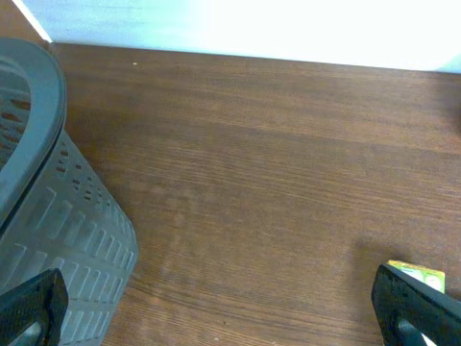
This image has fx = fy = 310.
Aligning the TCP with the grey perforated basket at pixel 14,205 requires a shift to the left.
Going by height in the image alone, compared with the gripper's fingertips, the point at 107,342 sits lower.
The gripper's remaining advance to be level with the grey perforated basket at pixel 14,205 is 5.7 centimetres.
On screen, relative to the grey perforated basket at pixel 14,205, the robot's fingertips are lower.
